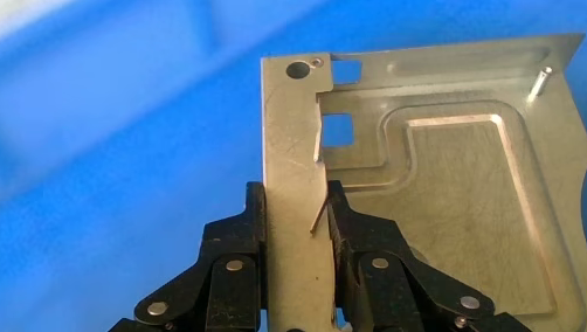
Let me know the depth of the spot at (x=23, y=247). The depth is 25.7 centimeters.
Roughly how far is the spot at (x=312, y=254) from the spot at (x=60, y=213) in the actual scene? I get 17.4 centimeters.
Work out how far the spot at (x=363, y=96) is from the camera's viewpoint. The camera is 20.9 centimeters from the spot at (x=363, y=96).
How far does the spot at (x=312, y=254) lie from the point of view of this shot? 15.5 centimeters from the camera.
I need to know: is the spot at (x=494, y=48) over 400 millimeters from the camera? no
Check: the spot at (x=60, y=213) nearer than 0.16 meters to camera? no
